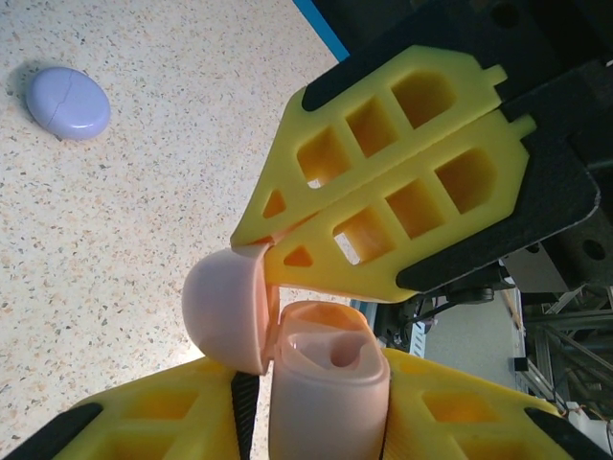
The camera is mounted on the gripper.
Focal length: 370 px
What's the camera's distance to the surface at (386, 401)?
6.4 centimetres
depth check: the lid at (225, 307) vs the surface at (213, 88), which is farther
the surface at (213, 88)
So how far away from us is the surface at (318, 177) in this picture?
9.3 centimetres
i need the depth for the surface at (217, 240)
32.6 centimetres
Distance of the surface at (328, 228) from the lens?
7.9 centimetres
